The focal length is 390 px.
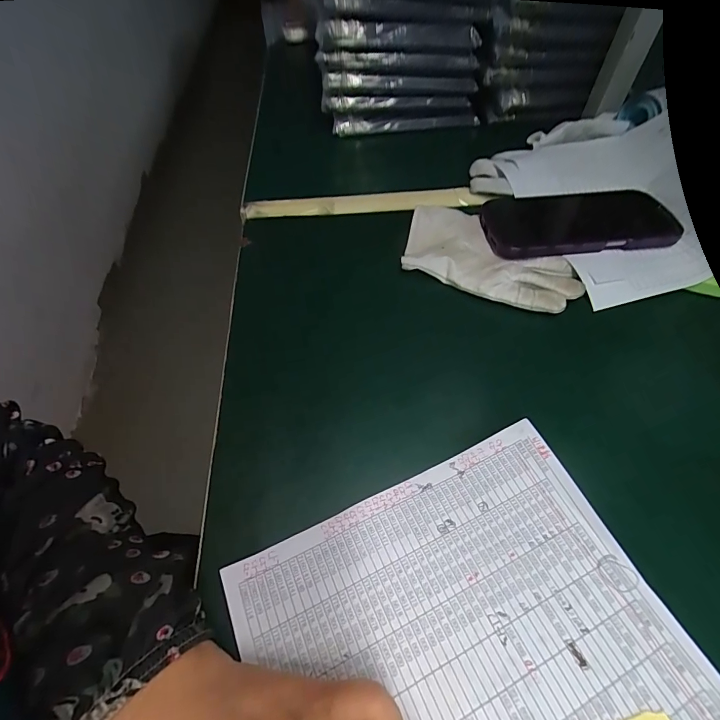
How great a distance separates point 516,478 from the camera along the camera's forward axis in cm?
24.4

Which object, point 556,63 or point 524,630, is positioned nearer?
point 524,630

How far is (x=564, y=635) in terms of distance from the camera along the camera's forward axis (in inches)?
7.88

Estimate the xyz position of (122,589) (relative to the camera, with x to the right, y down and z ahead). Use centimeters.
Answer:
(-11.2, 10.8, 18.5)

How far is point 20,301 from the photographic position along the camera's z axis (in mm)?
1233

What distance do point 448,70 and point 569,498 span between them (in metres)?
0.511

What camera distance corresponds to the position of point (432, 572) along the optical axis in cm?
21.7

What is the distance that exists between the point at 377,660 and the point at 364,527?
6.2cm

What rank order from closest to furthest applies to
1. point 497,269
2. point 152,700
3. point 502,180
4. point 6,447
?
point 152,700 → point 6,447 → point 497,269 → point 502,180

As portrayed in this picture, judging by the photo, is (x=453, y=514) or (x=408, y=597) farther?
(x=453, y=514)

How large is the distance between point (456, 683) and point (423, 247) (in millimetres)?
313

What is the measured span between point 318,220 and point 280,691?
1.237ft

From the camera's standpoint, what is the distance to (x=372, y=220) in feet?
1.333

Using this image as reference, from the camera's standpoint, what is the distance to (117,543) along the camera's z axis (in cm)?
21.2

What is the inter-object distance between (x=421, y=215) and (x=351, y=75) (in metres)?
0.246

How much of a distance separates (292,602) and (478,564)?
103mm

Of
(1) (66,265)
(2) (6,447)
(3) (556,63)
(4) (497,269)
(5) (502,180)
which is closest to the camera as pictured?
(2) (6,447)

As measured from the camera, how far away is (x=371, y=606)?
20.7 centimetres

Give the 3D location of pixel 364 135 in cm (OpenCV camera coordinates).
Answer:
(0.6, -29.7, 52.0)

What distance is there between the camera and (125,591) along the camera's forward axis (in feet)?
0.606

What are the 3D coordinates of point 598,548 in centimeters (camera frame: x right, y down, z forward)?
(13.5, 10.7, 22.2)

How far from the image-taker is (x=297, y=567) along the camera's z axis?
21.9cm

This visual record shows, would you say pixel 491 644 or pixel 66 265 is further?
pixel 66 265
